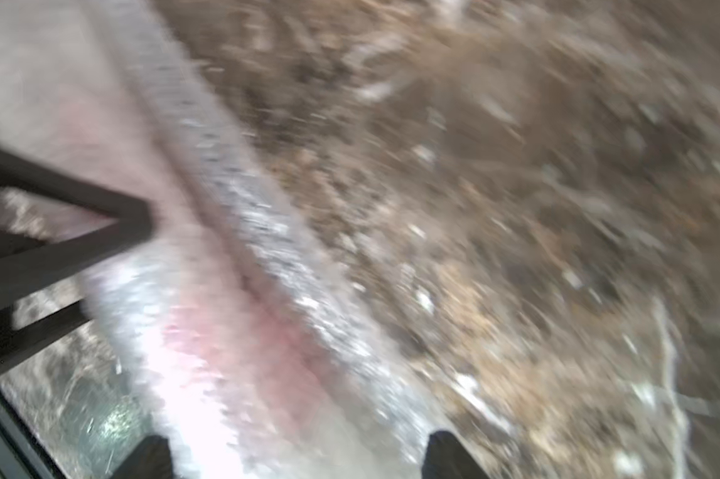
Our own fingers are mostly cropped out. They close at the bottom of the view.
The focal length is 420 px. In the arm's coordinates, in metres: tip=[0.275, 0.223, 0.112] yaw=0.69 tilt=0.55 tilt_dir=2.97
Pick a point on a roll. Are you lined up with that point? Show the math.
Roll: at (219, 299)
Spot straight below the gripper: (387, 324)
Offset right in the picture ≈ -0.066 m
Offset up in the picture ≈ 0.013 m
Picture right, in the arm's axes = (cos(yaw), sin(yaw)) = (cos(0.69), sin(0.69)) = (0.771, 0.637)
Picture up, in the arm's axes = (-sin(yaw), cos(yaw)) = (-0.637, 0.771)
Move = offset right × picture right + offset up × picture up = -0.066 × (0.771, 0.637) + 0.013 × (-0.637, 0.771) = (-0.059, -0.032) m
Goal = tip + move = (0.275, 0.223) + (-0.059, -0.032) = (0.216, 0.191) m
Distance to move = √((-0.059)² + (-0.032)²) = 0.067 m
Lined up (within 0.02 m)? 0.067 ≥ 0.02, so no
